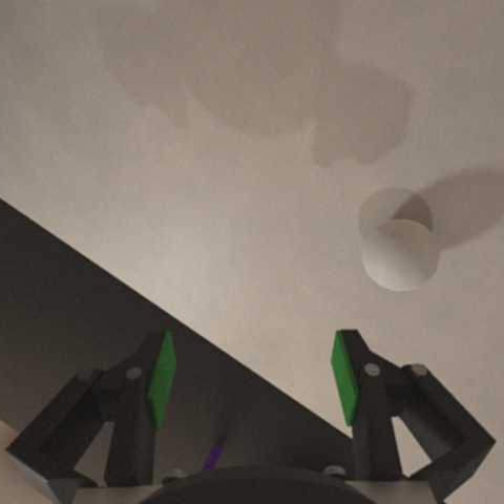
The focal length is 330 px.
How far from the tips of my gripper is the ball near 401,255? approximately 0.090 m
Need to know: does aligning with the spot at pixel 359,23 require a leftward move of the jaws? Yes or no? no
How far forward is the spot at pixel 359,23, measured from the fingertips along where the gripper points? approximately 0.098 m
